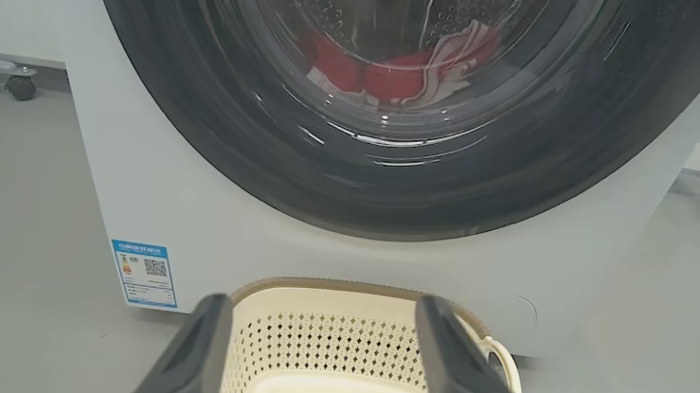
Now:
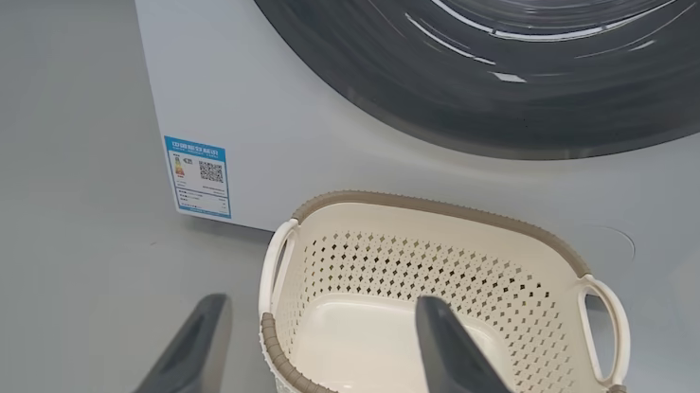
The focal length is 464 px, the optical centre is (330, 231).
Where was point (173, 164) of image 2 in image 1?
[121, 263]
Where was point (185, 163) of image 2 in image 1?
[131, 261]
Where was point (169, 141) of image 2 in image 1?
[115, 243]
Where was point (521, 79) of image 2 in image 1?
[401, 178]
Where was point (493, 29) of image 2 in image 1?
[380, 140]
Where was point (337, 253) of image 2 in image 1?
[273, 333]
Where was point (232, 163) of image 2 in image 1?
[174, 259]
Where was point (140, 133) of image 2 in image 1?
[91, 236]
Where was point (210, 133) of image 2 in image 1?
[150, 233]
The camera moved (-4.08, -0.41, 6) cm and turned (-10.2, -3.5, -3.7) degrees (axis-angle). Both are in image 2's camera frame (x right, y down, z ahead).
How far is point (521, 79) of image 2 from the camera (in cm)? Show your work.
Same point in image 1: (401, 178)
Lens distortion: small
Corrected for the turn = (401, 178) rotated by (10.2, 3.5, 3.7) degrees = (440, 96)
Shift in x = 440 - 521 = -81 px
Pixels from centre = 440 - 330 = 110 px
Depth = (focal length * move right - pixels from centre * move ahead) / shift = (464 * (-4.08) - 110 * 6) / (-81) = (-1893.12 - 660) / (-81) = -2553.12 / (-81) = 31.5 cm
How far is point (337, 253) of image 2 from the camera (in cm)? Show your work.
Same point in image 1: (273, 333)
Lens distortion: small
Corrected for the turn = (273, 333) rotated by (10.2, 3.5, 3.7) degrees = (299, 246)
Shift in x = 299 - 337 = -38 px
Pixels from centre = 299 - 330 = -31 px
Depth = (focal length * move right - pixels from centre * move ahead) / shift = (464 * (-4.08) - (-31) * 6) / (-38) = (-1893.12 - (-186)) / (-38) = -1707.12 / (-38) = 44.9 cm
